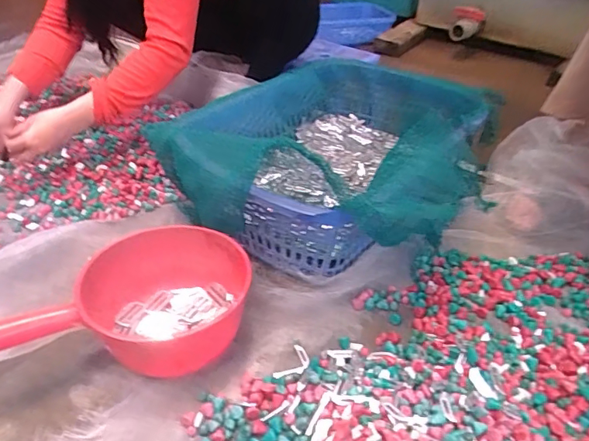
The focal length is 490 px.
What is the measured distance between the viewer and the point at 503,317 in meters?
0.648

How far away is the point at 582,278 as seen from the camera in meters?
0.700

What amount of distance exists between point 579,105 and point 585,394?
41.2 centimetres

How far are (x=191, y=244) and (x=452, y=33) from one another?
1.810 metres

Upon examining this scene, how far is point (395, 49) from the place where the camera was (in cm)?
205.2

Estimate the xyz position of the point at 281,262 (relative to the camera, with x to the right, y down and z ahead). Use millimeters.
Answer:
(-18, 59, 683)

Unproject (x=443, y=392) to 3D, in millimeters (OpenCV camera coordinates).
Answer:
(158, 182, 521)

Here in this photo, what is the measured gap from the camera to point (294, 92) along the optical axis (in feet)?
2.879

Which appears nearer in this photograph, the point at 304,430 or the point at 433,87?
the point at 304,430

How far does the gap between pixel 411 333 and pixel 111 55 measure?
2.562 ft

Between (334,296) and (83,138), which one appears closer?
(334,296)

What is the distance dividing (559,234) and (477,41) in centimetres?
159.4

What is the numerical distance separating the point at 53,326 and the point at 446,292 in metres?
0.484

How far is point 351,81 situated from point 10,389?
720 mm

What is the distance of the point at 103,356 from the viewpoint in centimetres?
57.3

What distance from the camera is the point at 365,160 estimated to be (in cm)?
83.0

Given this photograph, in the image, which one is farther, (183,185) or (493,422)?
(183,185)

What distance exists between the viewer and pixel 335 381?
0.544 metres

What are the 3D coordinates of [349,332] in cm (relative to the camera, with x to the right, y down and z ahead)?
(7.0, 14.2, 62.5)

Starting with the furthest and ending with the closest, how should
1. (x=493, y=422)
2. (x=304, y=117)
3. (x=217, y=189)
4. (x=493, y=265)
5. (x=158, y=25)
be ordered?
(x=304, y=117) → (x=158, y=25) → (x=493, y=265) → (x=217, y=189) → (x=493, y=422)

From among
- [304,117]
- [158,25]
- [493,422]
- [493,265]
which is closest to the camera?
[493,422]

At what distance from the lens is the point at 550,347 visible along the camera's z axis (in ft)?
1.971

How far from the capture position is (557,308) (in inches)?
26.25
